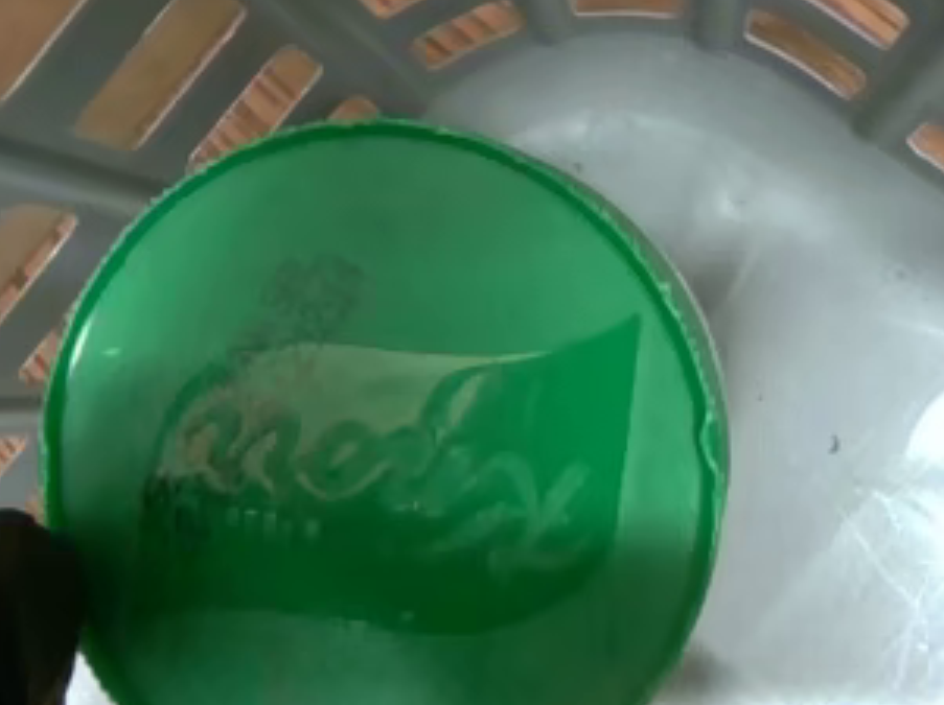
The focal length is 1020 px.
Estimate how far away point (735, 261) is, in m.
0.169
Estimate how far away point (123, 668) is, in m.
0.091
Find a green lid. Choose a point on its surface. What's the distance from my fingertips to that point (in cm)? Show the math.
Where the fingertips would meet: pixel (521, 576), depth ≈ 9.5 cm
Green lid: pixel (390, 468), depth ≈ 8.8 cm
Forward = object depth − fingertip depth = 8.8 − 9.5 = -0.7 cm
Right of the fingertips ≈ -1.1 cm
Down from the fingertips ≈ -1.2 cm
Straight-line distance = √(forward² + right² + down²) = √((-0.7)² + (-1.1)² + (-1.2)²) = 1.8 cm
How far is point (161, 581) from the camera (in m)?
0.091
